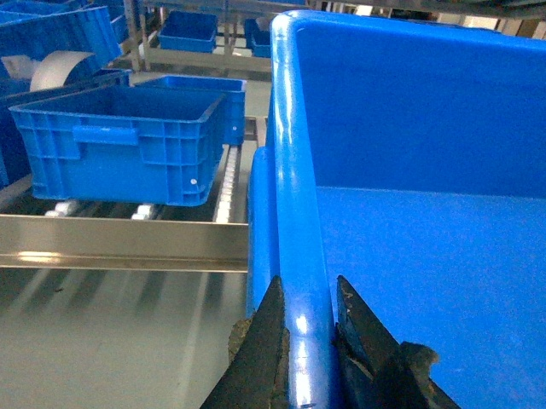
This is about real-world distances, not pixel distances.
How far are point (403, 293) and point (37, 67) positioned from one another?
0.906 m

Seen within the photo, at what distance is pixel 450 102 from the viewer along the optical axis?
0.255m

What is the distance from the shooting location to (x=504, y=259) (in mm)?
317

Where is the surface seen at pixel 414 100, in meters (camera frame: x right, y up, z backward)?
(0.097, 0.083, -0.252)

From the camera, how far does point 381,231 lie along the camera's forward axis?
31.5 centimetres

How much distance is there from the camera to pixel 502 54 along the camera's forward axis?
22.8 centimetres

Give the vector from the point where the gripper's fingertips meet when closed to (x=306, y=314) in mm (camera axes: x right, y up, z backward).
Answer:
(-2, -5, 6)

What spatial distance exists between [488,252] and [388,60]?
20.5 centimetres

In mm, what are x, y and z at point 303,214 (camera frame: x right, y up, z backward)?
(8, 0, -120)

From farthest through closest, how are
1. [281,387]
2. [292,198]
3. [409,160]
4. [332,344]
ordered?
[409,160] → [292,198] → [332,344] → [281,387]

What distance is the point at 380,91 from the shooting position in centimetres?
24.3

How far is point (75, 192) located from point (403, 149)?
1.963 ft

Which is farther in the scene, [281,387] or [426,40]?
[426,40]

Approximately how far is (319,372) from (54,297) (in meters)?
0.899

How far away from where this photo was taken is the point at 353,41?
0.718 ft

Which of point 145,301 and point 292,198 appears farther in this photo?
point 145,301

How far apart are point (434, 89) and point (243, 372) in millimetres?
243

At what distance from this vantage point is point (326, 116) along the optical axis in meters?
0.265

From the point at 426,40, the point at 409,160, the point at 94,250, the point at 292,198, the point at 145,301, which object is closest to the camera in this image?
the point at 292,198

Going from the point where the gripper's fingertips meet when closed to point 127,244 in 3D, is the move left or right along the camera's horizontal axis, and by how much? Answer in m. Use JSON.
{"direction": "left", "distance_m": 0.280}

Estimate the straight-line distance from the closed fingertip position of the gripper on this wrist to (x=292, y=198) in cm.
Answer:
3.7

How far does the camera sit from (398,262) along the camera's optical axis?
299 millimetres

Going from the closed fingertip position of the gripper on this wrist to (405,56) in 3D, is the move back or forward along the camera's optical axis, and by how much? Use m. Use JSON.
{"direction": "forward", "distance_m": 0.125}

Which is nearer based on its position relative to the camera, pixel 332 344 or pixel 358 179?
pixel 332 344

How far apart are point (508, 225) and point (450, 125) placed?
13.5 cm

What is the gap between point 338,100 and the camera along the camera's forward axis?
9.79 inches

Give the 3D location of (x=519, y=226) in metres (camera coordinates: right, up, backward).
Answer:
(0.235, -0.012, -0.341)
